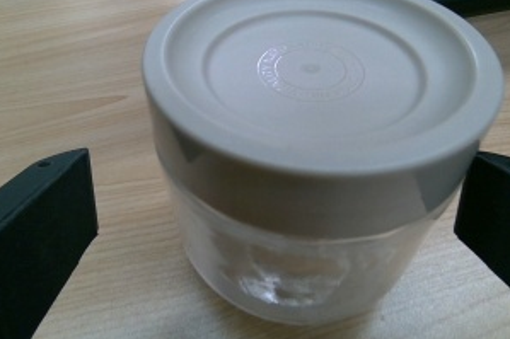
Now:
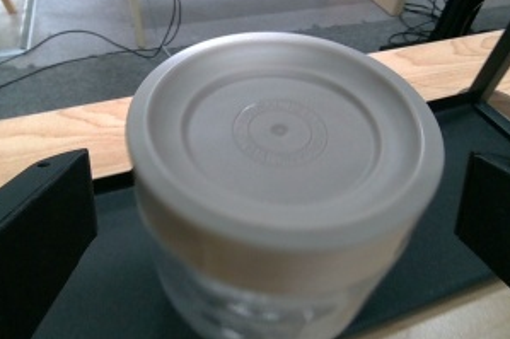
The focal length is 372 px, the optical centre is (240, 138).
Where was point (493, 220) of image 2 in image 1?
on the gripper
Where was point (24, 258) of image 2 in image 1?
on the gripper
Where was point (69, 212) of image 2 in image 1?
on the gripper
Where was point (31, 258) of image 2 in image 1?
on the gripper
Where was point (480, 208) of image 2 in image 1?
on the gripper
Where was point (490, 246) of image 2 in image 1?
on the gripper
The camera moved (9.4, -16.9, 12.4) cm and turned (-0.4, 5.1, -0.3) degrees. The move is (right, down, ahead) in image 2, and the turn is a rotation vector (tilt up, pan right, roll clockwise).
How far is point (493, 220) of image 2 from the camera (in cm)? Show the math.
In image 1: it moves with the camera, so can't triangulate
Depth ≈ 8.1 cm
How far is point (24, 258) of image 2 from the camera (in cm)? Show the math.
In image 1: it moves with the camera, so can't triangulate
Depth ≈ 6.5 cm
